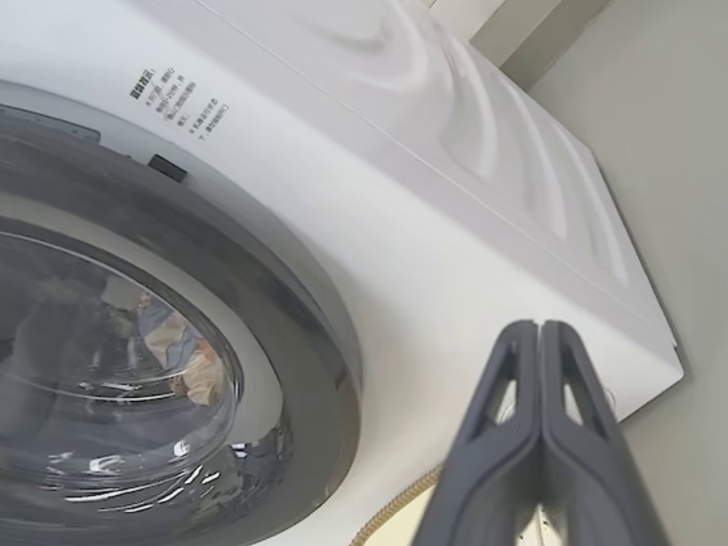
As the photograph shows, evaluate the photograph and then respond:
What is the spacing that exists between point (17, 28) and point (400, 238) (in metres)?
0.23

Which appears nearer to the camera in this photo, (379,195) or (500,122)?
(379,195)

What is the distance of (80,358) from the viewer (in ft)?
2.04

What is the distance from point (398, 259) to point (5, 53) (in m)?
0.24

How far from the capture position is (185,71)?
36.7cm

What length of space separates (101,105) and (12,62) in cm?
4.5

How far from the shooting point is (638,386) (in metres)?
0.52

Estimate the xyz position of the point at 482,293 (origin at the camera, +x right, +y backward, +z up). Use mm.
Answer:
(85, -456, -16)

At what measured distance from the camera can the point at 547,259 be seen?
46.9cm

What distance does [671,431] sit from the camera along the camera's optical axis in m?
0.52

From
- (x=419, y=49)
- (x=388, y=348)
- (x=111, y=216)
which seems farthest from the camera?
(x=419, y=49)

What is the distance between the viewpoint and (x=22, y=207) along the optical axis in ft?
1.28

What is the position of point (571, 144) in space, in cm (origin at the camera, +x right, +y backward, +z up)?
(24.2, -71.8, 15.1)

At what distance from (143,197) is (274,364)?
14.6cm

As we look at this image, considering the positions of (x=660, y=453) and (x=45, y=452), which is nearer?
(x=660, y=453)

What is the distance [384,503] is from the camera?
632 mm

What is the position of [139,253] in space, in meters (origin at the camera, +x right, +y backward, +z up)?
(-0.123, -0.399, 0.012)

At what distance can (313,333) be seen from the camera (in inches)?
16.84

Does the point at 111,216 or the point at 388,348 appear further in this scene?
the point at 388,348

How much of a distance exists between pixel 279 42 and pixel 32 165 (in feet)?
0.51

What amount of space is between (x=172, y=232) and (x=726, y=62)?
2.099 feet

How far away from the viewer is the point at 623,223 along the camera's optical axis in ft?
2.31

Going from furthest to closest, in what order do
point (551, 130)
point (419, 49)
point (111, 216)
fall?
1. point (551, 130)
2. point (419, 49)
3. point (111, 216)
